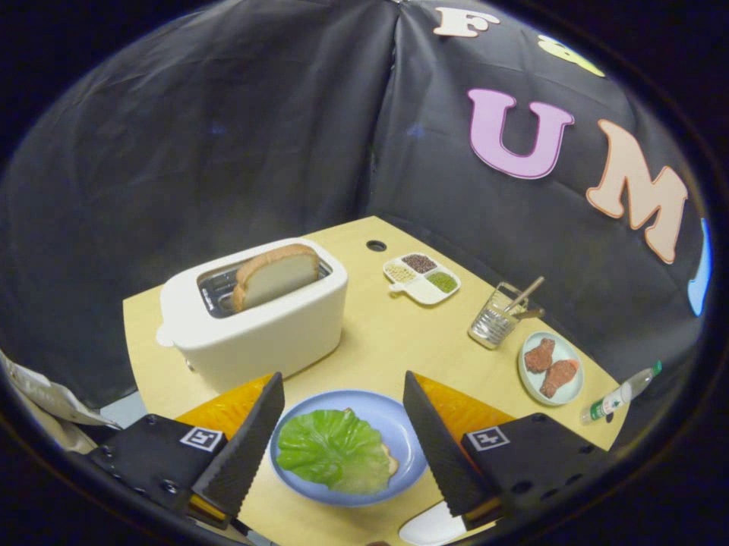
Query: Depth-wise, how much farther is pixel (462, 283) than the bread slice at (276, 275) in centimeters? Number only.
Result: 36.0
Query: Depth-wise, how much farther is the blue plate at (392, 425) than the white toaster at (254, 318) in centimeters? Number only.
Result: 6.1
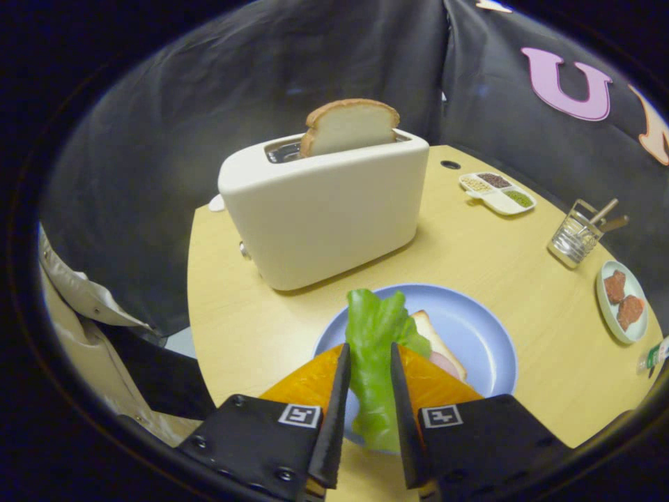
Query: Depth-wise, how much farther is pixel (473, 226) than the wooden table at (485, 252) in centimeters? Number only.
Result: 4.5
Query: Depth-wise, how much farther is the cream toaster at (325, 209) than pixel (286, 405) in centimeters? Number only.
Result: 13.8
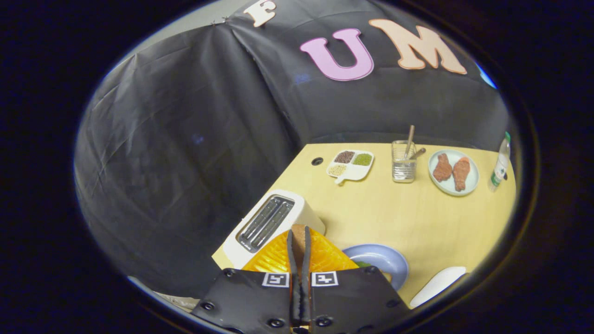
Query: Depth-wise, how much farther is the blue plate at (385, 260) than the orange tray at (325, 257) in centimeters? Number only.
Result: 14.7
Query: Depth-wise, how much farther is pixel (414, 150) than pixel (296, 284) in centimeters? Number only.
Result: 29.2
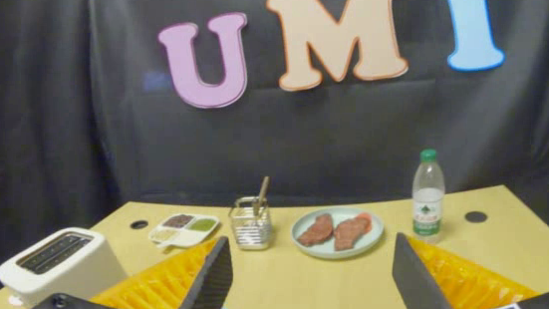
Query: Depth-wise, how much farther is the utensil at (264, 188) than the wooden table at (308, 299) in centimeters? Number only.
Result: 23.5
